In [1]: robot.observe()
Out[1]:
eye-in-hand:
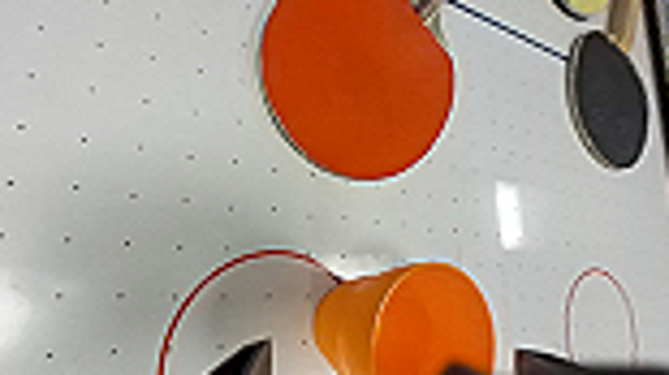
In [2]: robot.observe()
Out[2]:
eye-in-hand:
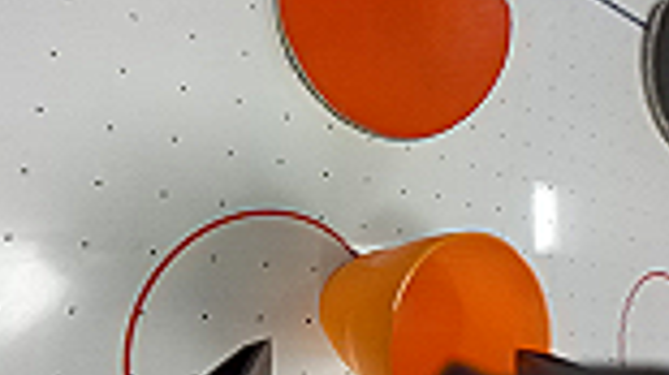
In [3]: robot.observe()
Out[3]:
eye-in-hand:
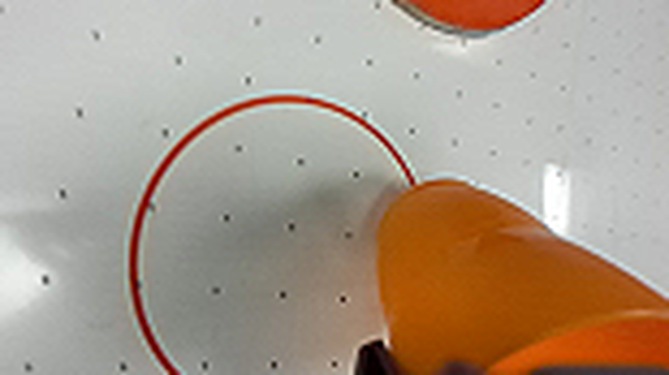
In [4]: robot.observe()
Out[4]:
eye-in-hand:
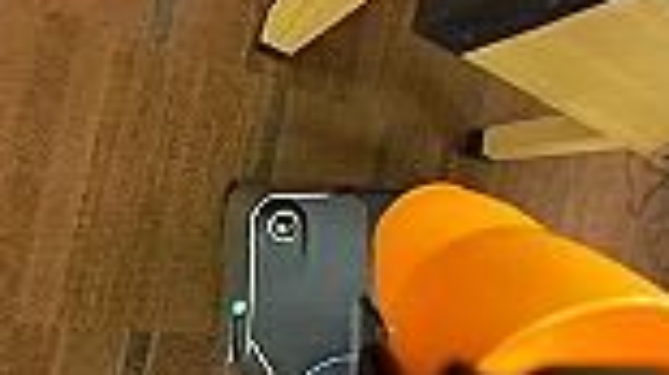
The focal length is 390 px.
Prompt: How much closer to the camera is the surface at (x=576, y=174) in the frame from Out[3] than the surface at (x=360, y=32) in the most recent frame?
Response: 824 mm.

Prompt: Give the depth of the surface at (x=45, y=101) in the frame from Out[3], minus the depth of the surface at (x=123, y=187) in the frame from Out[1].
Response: -81 mm.

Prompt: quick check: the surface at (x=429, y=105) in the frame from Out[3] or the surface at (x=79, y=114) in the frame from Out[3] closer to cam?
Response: The surface at (x=79, y=114) in the frame from Out[3].

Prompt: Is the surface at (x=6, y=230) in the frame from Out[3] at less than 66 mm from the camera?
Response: No.

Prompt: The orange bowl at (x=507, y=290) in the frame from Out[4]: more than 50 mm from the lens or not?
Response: Yes.

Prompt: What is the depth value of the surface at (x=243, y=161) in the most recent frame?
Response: 912 mm.

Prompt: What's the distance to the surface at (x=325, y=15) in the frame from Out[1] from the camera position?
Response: 273 mm.

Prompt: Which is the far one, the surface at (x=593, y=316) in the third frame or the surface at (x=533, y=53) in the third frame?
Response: The surface at (x=533, y=53) in the third frame.

